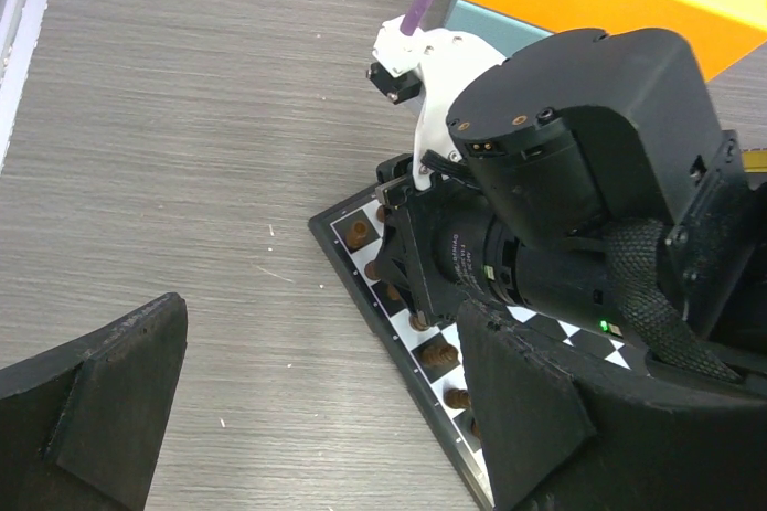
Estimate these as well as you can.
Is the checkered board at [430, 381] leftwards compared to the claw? no
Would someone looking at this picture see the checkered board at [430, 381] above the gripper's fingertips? no
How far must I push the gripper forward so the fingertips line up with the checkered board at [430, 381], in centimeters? 9 centimeters
